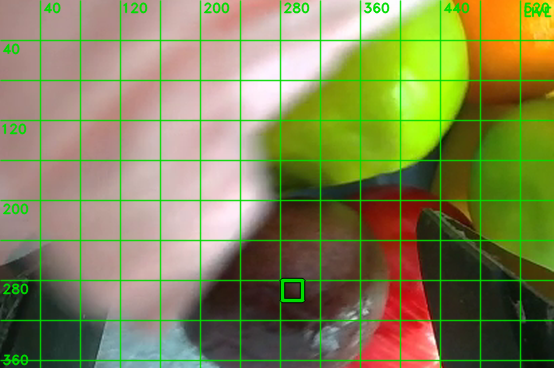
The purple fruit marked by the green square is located 0.8 inches from the end effector's fingertips.
